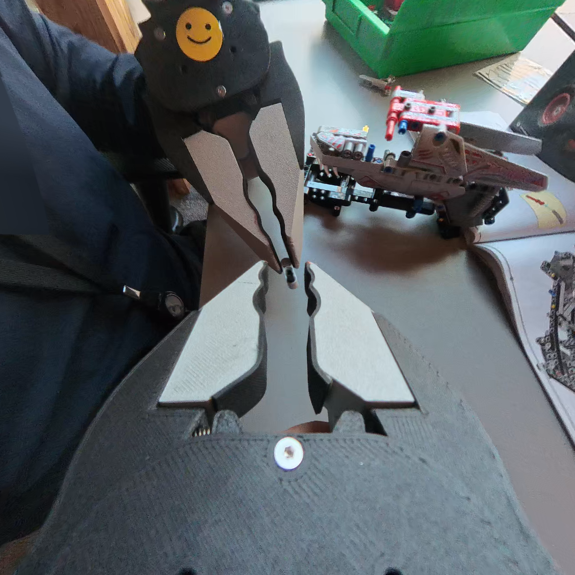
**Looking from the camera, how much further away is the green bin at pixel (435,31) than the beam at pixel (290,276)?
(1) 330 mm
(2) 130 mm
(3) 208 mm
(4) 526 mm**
(2)

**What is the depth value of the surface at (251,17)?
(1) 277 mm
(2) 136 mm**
(2)

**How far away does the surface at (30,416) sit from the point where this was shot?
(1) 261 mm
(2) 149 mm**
(2)

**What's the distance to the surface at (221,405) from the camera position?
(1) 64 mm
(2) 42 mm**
(1)

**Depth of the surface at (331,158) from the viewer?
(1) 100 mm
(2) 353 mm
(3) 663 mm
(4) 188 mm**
(4)

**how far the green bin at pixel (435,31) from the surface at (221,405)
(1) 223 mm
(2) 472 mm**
(2)

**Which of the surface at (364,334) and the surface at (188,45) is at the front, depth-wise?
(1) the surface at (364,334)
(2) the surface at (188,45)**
(1)

